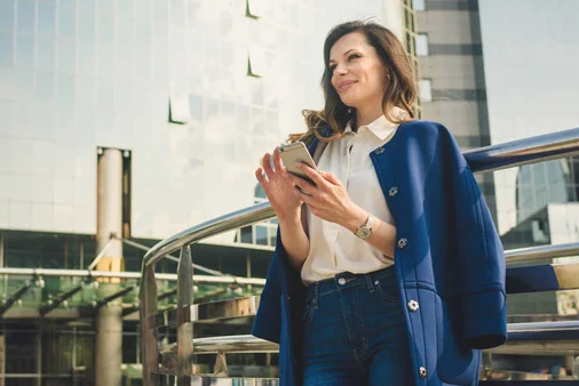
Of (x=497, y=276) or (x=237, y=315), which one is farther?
(x=237, y=315)

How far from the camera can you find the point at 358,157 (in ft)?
8.43

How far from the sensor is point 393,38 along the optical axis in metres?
2.70

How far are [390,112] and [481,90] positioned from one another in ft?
185

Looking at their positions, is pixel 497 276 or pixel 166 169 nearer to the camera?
pixel 497 276

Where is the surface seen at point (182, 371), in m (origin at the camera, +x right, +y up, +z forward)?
(-0.43, -0.72, 3.62)

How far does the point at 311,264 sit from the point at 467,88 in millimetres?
56423

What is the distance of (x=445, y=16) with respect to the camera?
6068 cm

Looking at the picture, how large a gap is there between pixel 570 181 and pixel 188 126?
2628 centimetres

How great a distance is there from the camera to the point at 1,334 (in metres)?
29.4

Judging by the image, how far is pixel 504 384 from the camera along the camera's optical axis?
241cm

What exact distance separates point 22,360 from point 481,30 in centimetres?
3822

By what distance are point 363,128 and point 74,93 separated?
31.5m

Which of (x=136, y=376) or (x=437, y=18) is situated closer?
(x=136, y=376)

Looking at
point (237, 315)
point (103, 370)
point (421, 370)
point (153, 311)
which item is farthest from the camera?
point (103, 370)

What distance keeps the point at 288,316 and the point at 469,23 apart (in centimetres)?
6019

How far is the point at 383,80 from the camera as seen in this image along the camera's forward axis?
267cm

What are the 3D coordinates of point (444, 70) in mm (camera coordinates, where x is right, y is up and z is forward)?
(10311, 8181, 59085)

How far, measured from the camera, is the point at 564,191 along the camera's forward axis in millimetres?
51347

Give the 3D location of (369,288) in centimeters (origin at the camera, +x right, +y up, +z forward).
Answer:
(21, -25, 230)

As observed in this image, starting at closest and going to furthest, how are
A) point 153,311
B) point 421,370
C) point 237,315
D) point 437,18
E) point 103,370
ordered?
point 421,370 < point 237,315 < point 153,311 < point 103,370 < point 437,18

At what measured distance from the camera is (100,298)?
99.1 feet

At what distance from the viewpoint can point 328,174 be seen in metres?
2.25
